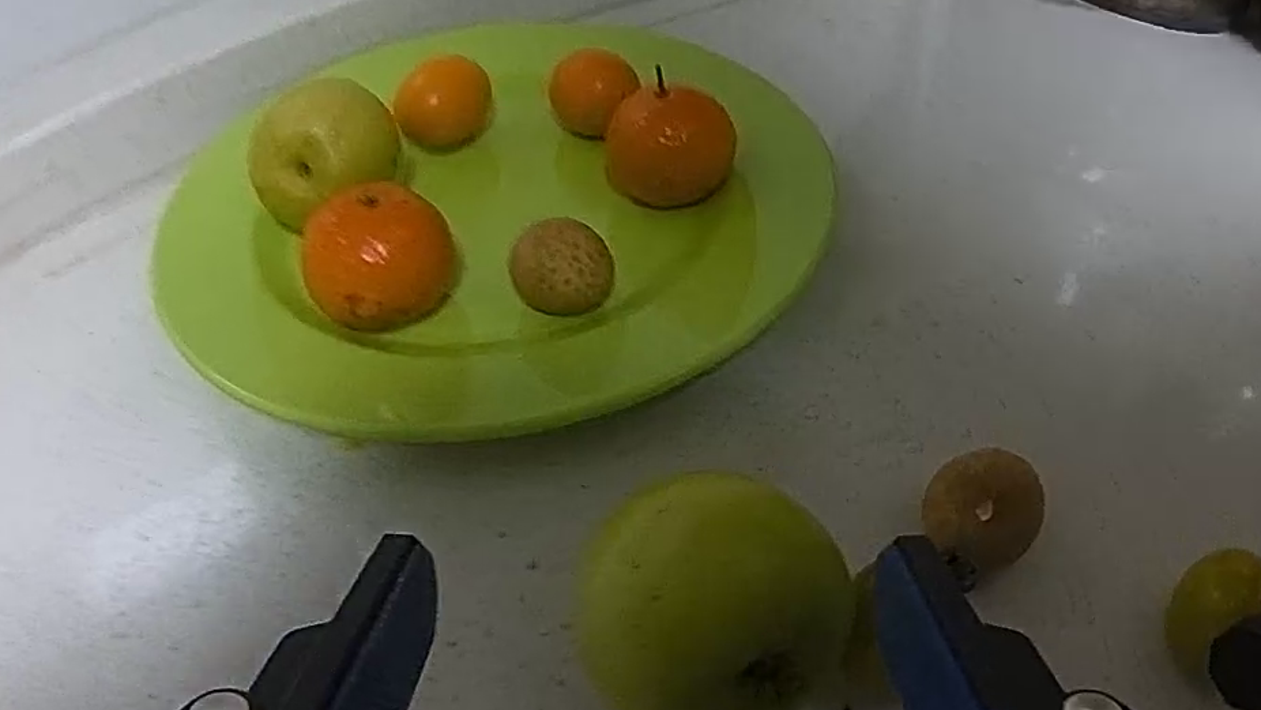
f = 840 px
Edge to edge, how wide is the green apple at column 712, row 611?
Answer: 5 cm wide.
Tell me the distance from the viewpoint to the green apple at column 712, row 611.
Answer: Roughly 13 cm from the viewpoint.
